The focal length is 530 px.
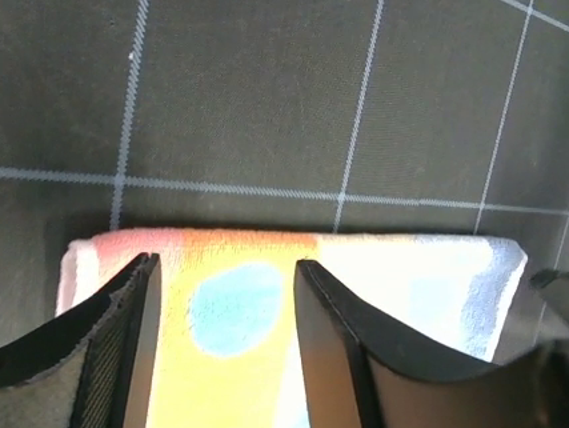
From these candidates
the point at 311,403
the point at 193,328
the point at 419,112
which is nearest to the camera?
the point at 311,403

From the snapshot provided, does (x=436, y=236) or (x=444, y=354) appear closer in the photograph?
(x=444, y=354)

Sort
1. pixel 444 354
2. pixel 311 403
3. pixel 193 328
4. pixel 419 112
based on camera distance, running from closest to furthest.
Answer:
pixel 444 354
pixel 311 403
pixel 193 328
pixel 419 112

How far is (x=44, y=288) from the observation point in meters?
0.168

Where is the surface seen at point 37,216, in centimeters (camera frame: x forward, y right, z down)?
(16.1, -7.9, 0.1)

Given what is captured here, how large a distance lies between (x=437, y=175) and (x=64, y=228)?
7.37 inches

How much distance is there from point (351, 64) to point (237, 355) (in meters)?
0.130

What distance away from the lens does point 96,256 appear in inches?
6.42

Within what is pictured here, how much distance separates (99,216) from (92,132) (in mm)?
29

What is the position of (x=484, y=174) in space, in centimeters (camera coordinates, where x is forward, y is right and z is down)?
(30.0, 11.0, -2.2)

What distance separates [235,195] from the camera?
20.4 cm

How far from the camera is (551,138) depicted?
332 mm

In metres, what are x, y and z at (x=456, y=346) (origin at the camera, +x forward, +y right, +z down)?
(0.309, 0.098, 0.075)

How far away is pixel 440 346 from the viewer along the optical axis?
0.084 m

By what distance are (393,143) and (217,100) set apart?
97 millimetres

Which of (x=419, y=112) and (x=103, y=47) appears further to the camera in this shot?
(x=419, y=112)

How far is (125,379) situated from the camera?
0.326 feet

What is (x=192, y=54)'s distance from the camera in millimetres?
179

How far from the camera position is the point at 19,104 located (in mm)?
150

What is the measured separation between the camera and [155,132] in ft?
0.584

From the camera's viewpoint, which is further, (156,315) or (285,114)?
(285,114)

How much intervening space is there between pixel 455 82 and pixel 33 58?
19.8 centimetres

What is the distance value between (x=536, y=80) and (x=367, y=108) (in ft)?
0.433
